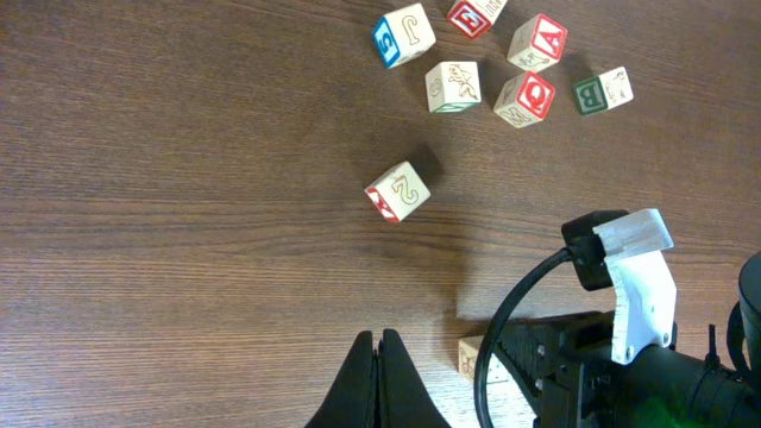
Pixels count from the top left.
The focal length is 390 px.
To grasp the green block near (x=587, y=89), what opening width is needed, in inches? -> Around 1.0 inches.
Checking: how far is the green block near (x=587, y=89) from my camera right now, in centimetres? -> Around 34.0 centimetres.
